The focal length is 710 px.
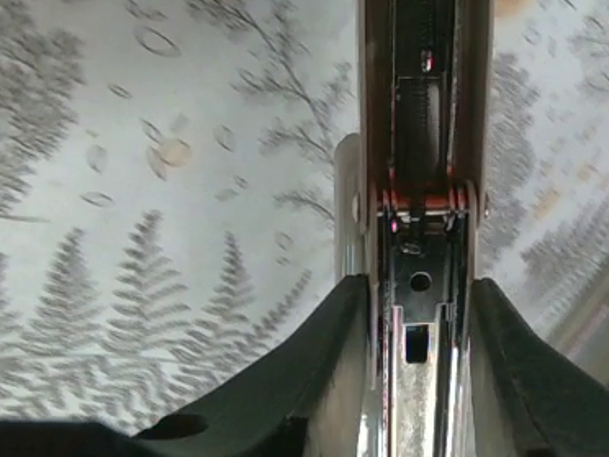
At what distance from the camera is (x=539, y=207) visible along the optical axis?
1.061 ft

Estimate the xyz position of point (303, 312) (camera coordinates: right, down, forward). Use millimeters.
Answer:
(1, 31, 266)

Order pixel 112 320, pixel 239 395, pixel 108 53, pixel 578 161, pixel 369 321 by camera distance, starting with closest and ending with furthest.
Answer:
1. pixel 239 395
2. pixel 369 321
3. pixel 108 53
4. pixel 112 320
5. pixel 578 161

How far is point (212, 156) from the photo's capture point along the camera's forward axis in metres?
0.19

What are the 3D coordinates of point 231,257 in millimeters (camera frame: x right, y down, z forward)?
(-21, 9, 224)

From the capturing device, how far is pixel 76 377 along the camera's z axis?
222 millimetres

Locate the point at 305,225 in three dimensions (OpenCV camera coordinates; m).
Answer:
(0.001, -0.001, 0.234)

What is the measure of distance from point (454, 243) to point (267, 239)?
0.10 m

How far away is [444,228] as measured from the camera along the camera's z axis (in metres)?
0.13

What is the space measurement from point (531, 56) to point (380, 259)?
14.4cm

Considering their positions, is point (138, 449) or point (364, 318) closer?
point (138, 449)

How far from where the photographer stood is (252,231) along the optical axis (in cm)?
22.3

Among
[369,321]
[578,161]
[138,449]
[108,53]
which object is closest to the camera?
[138,449]

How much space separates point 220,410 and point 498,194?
0.764 ft

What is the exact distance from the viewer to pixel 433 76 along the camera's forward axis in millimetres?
122

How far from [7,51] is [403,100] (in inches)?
3.15

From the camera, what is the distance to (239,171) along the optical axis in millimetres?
203

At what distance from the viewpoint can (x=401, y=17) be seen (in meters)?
0.12

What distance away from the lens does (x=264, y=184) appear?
0.21m

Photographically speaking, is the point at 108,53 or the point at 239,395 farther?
the point at 108,53

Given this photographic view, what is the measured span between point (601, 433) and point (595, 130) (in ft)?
0.88

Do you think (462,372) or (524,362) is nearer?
(524,362)

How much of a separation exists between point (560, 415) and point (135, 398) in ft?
0.63
